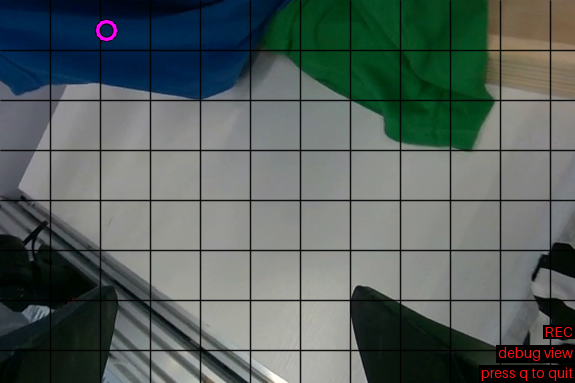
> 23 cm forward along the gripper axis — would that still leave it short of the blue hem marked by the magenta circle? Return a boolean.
true
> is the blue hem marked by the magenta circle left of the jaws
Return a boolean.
true
